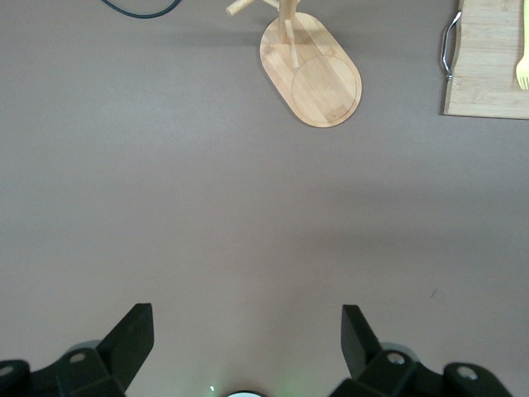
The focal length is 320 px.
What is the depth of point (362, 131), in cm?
60.8
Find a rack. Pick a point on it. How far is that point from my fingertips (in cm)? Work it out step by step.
Where the fingertips would meet: at (247, 323), depth ~ 16.4 cm
Rack: at (321, 78), depth ~ 58.4 cm
Ahead = object depth - fingertip depth = 58.4 - 16.4 = 42.0 cm
Right of the fingertips ~ 11.0 cm
Down from the fingertips ~ -28.7 cm
Total distance = sqrt(ahead**2 + right**2 + down**2) = sqrt(42.0**2 + 11.0**2 + (-28.7)**2) = 52.0 cm
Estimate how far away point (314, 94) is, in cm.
59.0
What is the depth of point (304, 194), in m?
0.631
